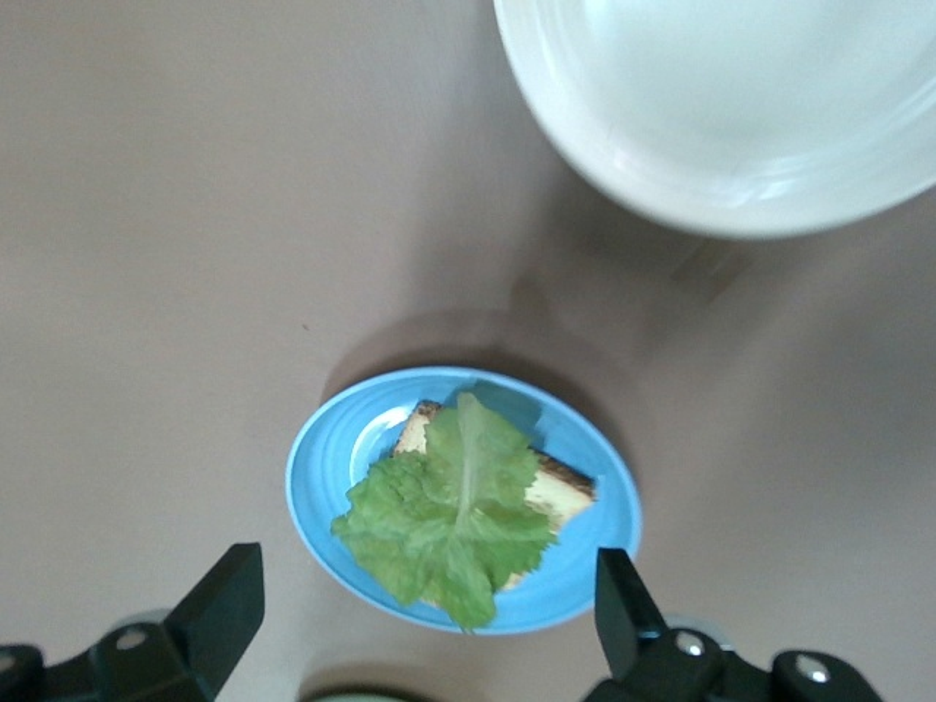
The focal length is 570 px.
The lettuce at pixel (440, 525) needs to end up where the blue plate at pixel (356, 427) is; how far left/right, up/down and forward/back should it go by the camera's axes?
1.8 inches to the left, then 2.1 inches up, then 0.2 inches forward

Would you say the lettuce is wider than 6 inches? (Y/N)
N

